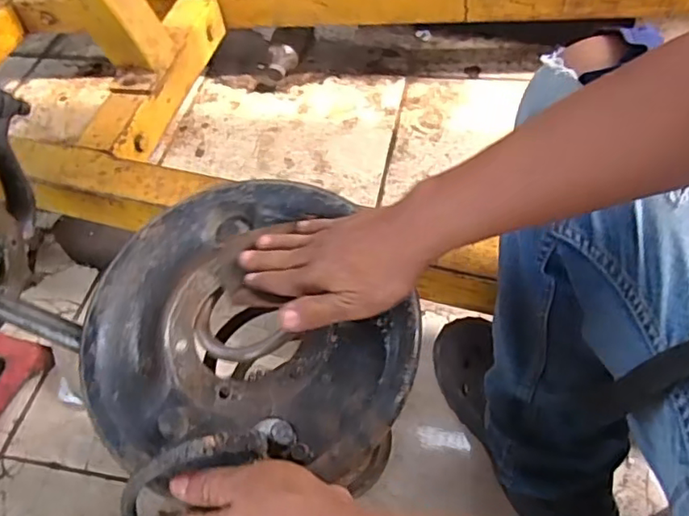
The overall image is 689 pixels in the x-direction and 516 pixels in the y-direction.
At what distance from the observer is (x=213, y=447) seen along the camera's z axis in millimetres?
405

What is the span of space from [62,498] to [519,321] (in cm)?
57.5

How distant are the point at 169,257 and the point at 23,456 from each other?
41.8 centimetres

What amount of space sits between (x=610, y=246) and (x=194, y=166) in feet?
2.572

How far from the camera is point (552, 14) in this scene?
102.9 cm

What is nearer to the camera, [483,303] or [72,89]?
[483,303]

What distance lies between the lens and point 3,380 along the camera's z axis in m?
0.772

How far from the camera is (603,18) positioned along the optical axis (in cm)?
102.8

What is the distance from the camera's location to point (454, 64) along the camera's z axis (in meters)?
1.147

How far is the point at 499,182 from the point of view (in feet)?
1.194

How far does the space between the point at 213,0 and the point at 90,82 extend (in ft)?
1.125

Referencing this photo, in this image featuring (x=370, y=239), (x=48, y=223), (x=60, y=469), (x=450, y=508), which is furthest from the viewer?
(x=48, y=223)

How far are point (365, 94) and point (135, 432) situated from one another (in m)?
0.821

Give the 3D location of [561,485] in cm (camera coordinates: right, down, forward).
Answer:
(20.3, 21.3, 55.4)

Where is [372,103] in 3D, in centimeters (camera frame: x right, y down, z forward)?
(5.2, -28.9, 110.6)

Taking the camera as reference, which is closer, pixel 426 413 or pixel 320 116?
pixel 426 413

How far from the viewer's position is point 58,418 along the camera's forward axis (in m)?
0.774

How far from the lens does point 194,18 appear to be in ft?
3.412

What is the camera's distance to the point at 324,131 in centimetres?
106.9

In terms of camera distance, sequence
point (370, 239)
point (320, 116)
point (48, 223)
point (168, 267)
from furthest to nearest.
point (320, 116) > point (48, 223) > point (168, 267) > point (370, 239)

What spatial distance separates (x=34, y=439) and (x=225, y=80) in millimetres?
745

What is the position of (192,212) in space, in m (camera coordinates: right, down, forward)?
(-0.137, -0.041, 0.535)

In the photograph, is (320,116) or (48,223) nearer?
(48,223)
